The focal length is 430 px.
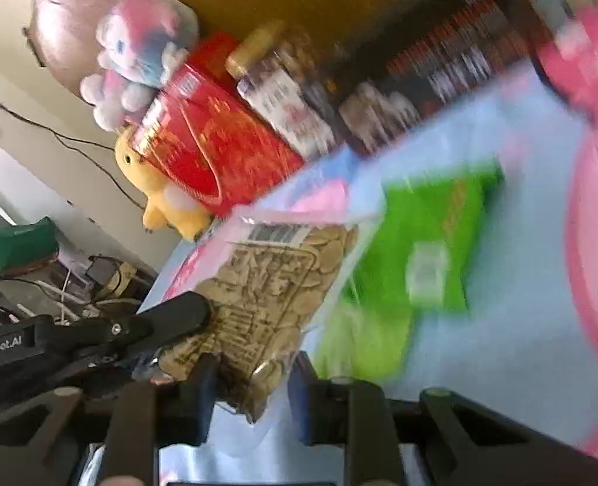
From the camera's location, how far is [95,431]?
0.080 m

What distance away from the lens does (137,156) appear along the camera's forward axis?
2.103ft

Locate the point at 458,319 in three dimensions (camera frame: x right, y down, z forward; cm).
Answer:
(6.7, 3.1, 17.2)

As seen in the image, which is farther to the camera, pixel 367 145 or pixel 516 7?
pixel 367 145

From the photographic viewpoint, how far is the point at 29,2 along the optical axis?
24.08 inches

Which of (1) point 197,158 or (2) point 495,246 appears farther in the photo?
(1) point 197,158

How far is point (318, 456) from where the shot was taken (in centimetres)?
17.8

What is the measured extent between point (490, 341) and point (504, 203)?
0.073 metres

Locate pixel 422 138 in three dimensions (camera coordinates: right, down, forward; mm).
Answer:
(93, -78, 313)

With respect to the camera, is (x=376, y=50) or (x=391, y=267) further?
(x=376, y=50)

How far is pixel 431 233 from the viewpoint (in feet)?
0.615

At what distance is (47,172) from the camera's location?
822 mm

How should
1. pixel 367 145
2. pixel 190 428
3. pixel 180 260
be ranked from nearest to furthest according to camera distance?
pixel 190 428, pixel 367 145, pixel 180 260

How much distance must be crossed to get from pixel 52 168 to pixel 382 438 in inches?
37.51

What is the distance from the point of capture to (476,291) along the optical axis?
174 millimetres

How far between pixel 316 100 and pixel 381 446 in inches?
12.77

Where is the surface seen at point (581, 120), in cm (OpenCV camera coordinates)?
(14.1, -6.0, 17.7)

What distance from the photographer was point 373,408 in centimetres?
8.4

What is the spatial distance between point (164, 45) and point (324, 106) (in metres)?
0.266

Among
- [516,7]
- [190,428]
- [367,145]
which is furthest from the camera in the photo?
[367,145]

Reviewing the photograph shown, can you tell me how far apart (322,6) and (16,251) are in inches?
31.98

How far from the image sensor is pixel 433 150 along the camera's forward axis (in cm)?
28.6

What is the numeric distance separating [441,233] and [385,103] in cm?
18.1
